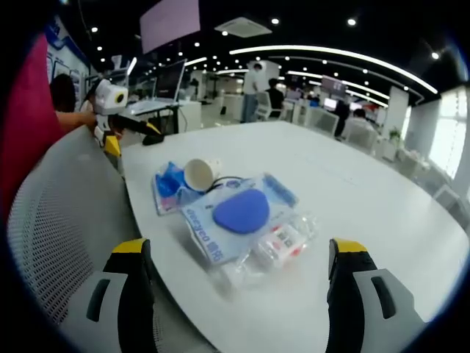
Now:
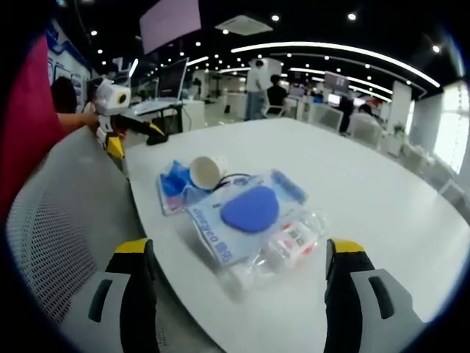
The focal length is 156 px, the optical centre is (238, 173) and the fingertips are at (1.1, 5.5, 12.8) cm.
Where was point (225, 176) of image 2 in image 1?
[218, 179]
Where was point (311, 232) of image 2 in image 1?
[299, 234]
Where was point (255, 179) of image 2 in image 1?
[247, 182]
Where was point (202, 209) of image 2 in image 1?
[195, 210]
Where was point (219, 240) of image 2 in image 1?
[210, 240]
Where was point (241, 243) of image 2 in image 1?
[232, 244]
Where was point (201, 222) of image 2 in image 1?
[194, 222]
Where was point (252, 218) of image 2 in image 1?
[243, 220]
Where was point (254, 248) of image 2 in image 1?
[244, 248]
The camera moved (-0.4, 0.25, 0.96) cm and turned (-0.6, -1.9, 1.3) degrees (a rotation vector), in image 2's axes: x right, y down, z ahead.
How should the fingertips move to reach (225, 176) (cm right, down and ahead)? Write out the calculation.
In image 1: (218, 179)
Lens distortion: small
With the camera's turn undone = (218, 179) rotated by (0.6, 1.9, -1.3) degrees = (223, 178)
Disparity in x = 223 - 225 = -2 px, too small to triangulate
Depth by eye ≈ 35.0 cm
Right of the camera = (x - centre x) · depth / focal length = (225 - 238) · 35.0 / 156 = -2.9 cm
Down from the camera = (y - centre y) · depth / focal length = (176 - 173) · 35.0 / 156 = 0.7 cm
Offset = (right, down, depth) - fingertips = (-2.9, 0.7, 35.0) - (1.1, 5.5, 12.8) = (-4.0, -4.8, 22.2) cm
Between the fingers? no
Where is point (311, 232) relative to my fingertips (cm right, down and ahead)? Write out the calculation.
In image 1: (299, 234)
Lens distortion: too large to triangulate
Depth by eye ≈ 18.5 cm
Right of the camera ≈ 10.0 cm
Down from the camera ≈ 7.9 cm
Offset = (right, down, depth) - fingertips = (10.0, 7.9, 18.5) - (1.1, 5.5, 12.8) = (8.9, 2.4, 5.7) cm
Between the fingers? no
